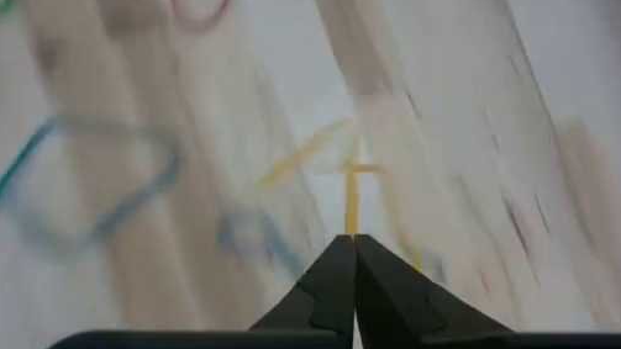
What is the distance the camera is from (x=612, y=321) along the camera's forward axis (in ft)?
0.886

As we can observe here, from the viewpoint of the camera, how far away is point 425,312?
0.065m

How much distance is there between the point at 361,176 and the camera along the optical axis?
25.9 centimetres

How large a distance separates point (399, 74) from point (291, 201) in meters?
0.110

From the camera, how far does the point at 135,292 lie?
0.784 feet

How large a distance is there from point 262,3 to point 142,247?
170 mm

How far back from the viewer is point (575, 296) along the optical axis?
0.881ft

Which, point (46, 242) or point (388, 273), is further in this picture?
point (46, 242)

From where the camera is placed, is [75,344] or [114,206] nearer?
[75,344]

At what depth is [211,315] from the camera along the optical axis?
9.55 inches

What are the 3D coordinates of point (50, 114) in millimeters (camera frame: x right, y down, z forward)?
(-156, -36, 242)

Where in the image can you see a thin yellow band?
(352, 204)

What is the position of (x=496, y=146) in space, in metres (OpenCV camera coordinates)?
(0.126, -0.019, 0.271)

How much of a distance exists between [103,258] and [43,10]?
15.5 cm

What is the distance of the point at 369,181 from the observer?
26.0cm

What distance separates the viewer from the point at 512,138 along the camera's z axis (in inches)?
10.73

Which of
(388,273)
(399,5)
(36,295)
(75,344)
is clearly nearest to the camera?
(75,344)

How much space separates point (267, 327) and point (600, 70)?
324mm
